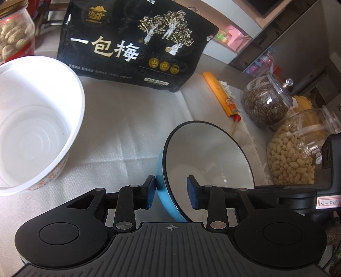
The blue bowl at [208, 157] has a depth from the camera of 21.0 centimeters.
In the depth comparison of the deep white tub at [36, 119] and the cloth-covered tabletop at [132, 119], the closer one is the deep white tub.
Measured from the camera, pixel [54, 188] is 13.8 centimeters away.
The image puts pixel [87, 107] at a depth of 20.7 centimeters.
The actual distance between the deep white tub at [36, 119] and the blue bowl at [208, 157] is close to 24.2 centimeters.
